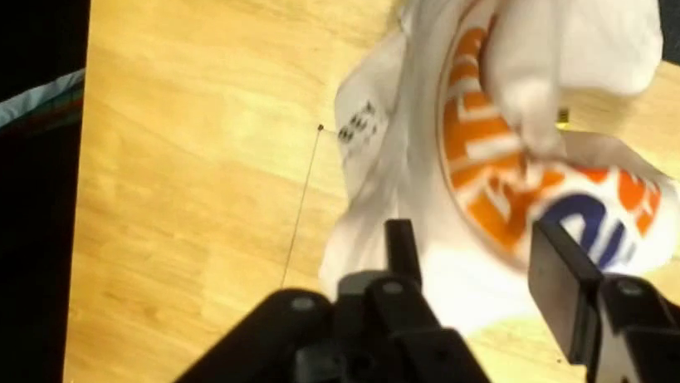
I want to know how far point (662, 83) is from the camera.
Point (662, 83) sits about 43.1 centimetres away.
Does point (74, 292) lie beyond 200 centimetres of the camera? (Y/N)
N.
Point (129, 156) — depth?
It's roughly 58.7 centimetres from the lens.
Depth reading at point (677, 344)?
9.8 centimetres from the camera.
